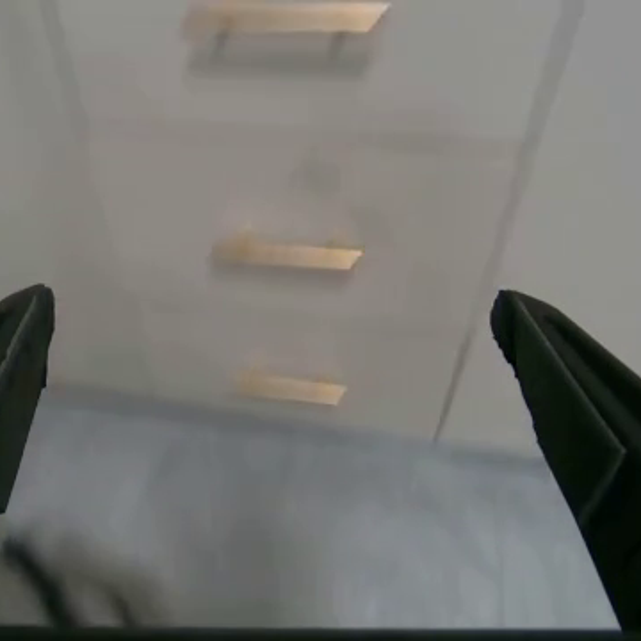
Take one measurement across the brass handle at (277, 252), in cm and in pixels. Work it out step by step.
Physical span ≈ 15.0 cm
Edge pixels: (216, 245), (356, 262)
Apparent span = √((356 - 216)² + (262 - 245)²) = 141 px
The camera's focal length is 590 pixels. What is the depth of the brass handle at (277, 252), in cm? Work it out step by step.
Depth = focal length × physical span / apparent span = 590 × 15.0 / 141 = 62.8 cm
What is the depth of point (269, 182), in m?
0.567
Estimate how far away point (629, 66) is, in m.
0.426
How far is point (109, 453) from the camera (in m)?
0.873
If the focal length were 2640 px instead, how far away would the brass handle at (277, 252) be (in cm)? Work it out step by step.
Depth = focal length × physical span / apparent span = 2640 × 15.0 / 141 = 280.9 cm
